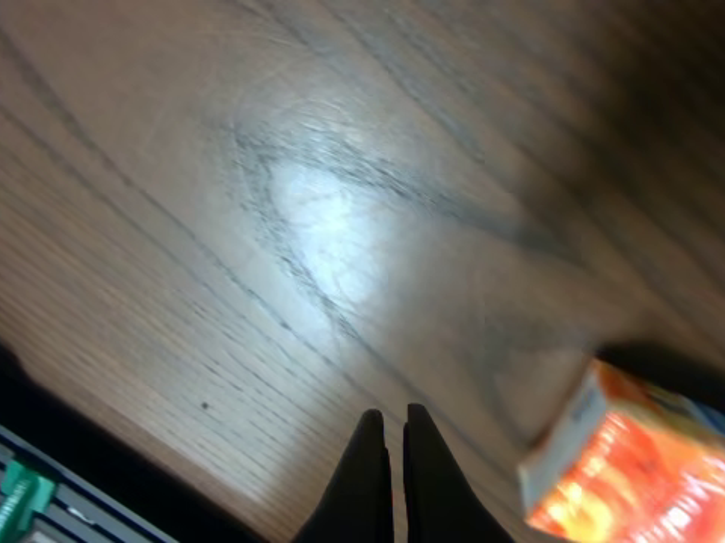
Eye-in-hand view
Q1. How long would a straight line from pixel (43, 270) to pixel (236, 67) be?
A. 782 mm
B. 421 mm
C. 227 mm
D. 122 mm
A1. D

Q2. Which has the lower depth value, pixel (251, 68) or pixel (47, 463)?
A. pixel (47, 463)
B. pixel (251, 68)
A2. B

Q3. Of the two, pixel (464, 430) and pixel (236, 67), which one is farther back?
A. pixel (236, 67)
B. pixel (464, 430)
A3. B

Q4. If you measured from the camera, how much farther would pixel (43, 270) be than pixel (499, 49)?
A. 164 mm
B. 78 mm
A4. B

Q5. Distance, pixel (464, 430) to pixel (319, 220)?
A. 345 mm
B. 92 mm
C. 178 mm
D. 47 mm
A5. B

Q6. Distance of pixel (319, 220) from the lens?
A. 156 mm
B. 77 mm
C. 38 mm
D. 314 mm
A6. A

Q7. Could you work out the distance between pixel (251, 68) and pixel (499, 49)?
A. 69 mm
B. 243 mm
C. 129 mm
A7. A

